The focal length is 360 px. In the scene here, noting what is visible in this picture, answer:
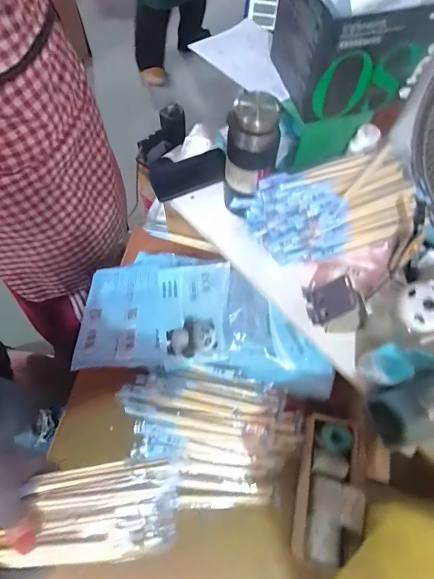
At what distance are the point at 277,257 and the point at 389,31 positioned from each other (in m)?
0.327

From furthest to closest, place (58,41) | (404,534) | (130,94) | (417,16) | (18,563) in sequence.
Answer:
1. (130,94)
2. (58,41)
3. (417,16)
4. (404,534)
5. (18,563)

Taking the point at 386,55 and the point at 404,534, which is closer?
the point at 404,534

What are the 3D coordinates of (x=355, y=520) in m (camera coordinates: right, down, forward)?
(0.201, 0.335, 0.528)

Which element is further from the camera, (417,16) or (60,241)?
(60,241)

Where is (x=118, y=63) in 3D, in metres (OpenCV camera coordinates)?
(-0.467, -1.074, 1.726)

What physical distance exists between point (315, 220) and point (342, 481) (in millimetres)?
410

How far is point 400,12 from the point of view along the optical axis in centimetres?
44.5

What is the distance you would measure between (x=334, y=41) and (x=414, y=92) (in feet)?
0.750

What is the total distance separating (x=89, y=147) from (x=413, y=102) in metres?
0.601

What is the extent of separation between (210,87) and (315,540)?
175.8 cm

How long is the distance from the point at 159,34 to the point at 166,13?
8.4cm

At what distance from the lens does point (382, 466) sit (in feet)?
1.725

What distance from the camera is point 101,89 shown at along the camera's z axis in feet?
5.808

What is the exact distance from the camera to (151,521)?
0.365 m

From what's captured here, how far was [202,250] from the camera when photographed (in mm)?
785

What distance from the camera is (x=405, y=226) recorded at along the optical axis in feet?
1.925

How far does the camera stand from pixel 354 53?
1.560ft

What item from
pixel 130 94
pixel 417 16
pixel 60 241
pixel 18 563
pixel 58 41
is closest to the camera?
pixel 18 563

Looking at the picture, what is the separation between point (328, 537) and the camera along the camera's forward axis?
0.527 metres

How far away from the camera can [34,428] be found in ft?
2.018

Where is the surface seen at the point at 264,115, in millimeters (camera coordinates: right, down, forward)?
(66, -243, 506)

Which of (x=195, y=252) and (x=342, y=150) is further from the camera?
(x=195, y=252)
